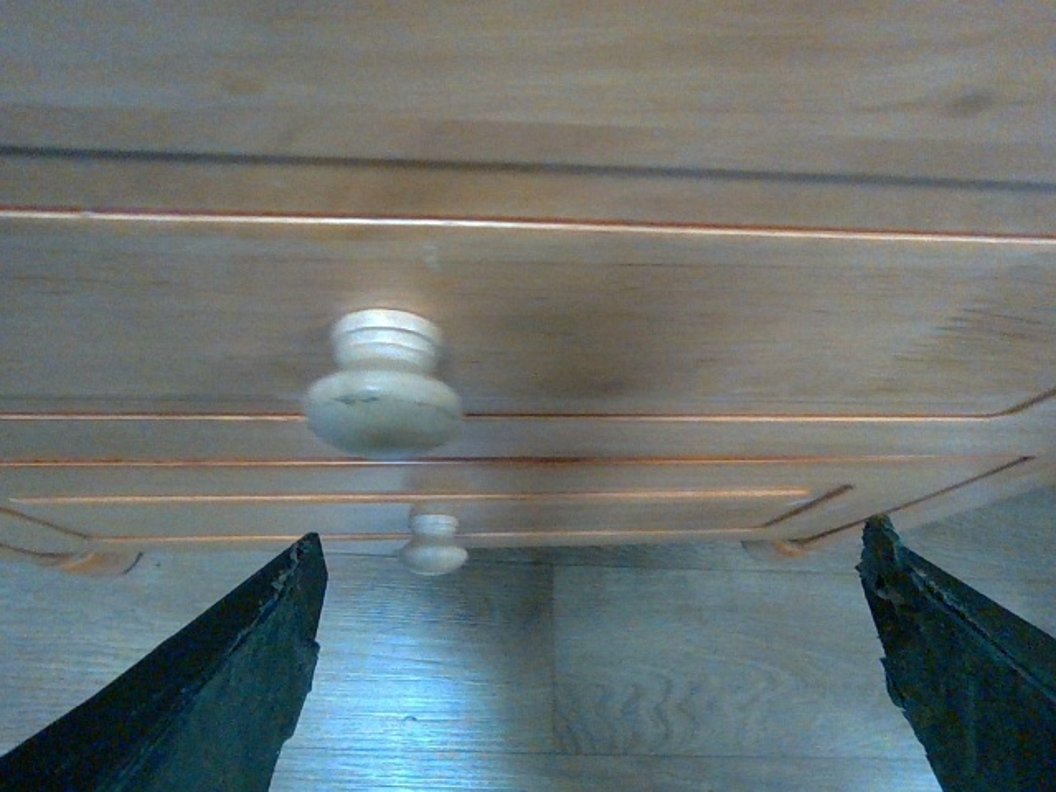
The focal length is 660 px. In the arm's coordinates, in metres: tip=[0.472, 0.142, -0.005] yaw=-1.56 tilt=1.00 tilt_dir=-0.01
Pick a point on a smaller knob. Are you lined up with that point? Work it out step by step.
Smaller knob: at (431, 553)
Going straight down, the gripper lands at: (513, 689)
Error right in the image: about -0.037 m
Error up in the image: about 0.033 m
Image right, in the arm's axes = (cos(yaw), sin(yaw)) = (cos(-1.56), sin(-1.56)) = (0.011, -1.000)
Image up, in the arm's axes = (-sin(yaw), cos(yaw)) = (1.000, 0.011)
Move = error right * image right + error up * image up = -0.037 * (0.011, -1.000) + 0.033 * (1.000, 0.011) = (0.033, 0.037) m
Goal = tip + move = (0.472, 0.142) + (0.033, 0.037) = (0.505, 0.179) m
Distance to move = sqrt(0.033^2 + 0.037^2) = 0.050 m
Lined up (within 0.02 m)? 0.050 >= 0.02, so no
